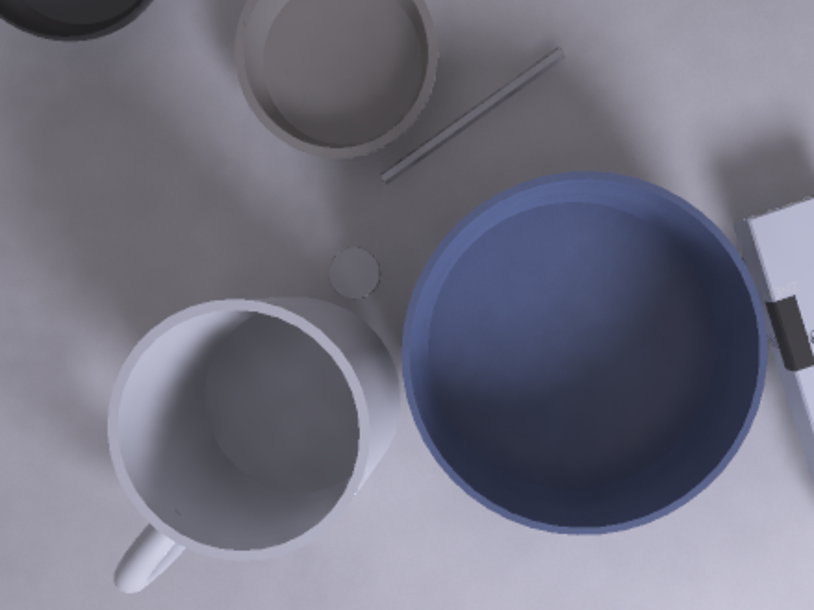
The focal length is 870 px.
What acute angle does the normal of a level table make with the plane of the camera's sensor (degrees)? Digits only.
84
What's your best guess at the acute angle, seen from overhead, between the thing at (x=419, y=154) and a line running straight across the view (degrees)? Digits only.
35
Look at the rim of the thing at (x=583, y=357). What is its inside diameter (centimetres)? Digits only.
11.0
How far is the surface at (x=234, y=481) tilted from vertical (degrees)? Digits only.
0
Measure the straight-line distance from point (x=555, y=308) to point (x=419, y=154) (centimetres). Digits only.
7.4
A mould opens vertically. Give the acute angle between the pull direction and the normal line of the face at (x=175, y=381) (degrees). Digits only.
90
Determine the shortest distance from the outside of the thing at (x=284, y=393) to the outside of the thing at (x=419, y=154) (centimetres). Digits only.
4.7
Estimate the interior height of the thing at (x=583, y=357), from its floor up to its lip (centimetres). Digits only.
4.5
